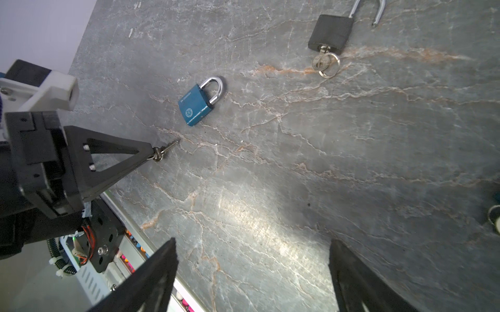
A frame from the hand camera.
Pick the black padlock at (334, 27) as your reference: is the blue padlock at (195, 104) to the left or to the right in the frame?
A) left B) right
A
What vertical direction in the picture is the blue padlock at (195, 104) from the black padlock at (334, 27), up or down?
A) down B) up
A
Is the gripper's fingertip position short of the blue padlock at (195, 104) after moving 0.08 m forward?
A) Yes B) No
A
